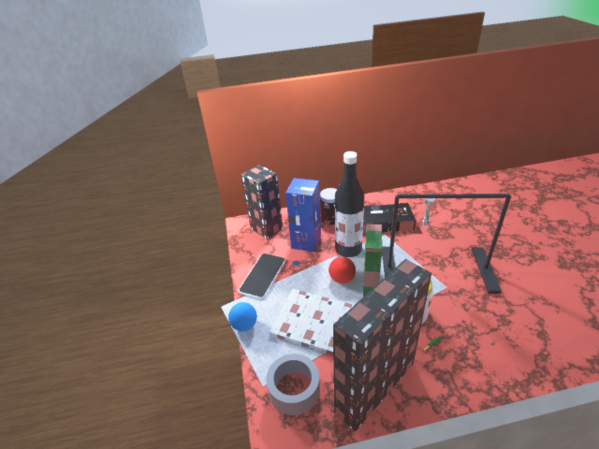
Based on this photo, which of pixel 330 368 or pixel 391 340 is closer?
pixel 391 340

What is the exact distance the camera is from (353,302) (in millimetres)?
993

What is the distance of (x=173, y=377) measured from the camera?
1.587m

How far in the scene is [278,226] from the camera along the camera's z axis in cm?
121.6

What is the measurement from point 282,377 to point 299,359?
62 millimetres

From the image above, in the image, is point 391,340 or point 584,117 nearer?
point 391,340

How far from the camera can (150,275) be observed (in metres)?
2.041

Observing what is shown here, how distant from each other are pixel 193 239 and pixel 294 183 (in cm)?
131.8

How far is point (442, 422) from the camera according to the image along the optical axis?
460mm

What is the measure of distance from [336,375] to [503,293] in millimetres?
535

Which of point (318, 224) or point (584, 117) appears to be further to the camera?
point (584, 117)

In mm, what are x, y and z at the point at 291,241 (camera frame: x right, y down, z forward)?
(-23, 49, 1145)

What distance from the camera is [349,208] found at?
3.322 ft

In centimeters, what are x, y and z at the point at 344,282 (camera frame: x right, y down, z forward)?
(11.5, 14.5, 101.8)

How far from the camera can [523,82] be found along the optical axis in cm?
139.0

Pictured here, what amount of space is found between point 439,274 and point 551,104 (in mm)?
898

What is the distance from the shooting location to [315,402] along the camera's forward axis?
0.799m
